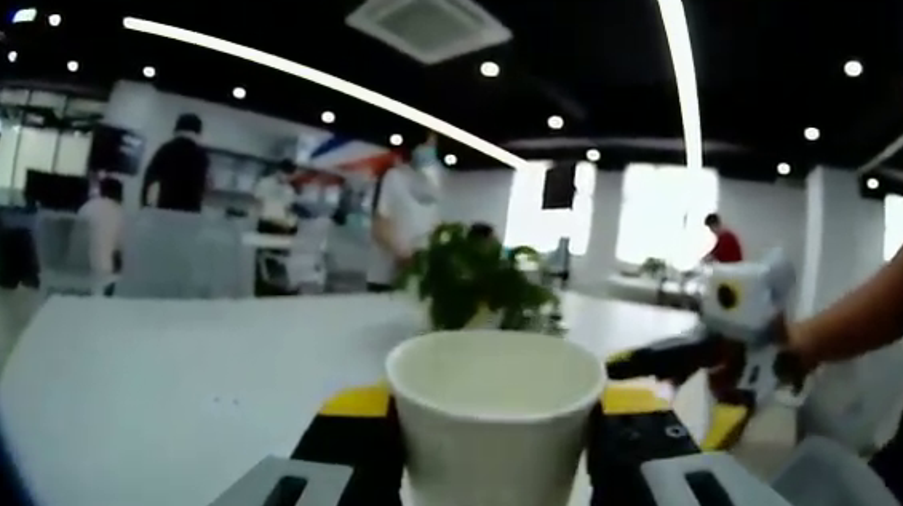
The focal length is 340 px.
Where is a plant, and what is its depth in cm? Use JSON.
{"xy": [462, 275], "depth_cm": 70.5}
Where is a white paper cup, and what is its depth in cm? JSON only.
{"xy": [494, 403], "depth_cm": 12.0}
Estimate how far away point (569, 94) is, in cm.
382.9
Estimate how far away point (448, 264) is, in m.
0.738
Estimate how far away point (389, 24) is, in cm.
206.9
